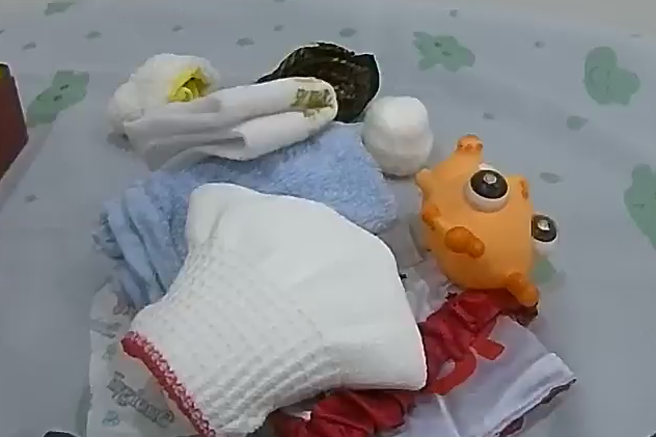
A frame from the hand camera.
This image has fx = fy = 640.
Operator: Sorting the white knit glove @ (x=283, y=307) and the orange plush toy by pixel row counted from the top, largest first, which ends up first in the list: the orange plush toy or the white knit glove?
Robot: the white knit glove
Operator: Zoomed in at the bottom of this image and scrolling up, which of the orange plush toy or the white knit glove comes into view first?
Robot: the white knit glove
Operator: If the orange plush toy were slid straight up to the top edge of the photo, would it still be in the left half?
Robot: no
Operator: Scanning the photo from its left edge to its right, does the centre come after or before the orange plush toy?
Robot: before
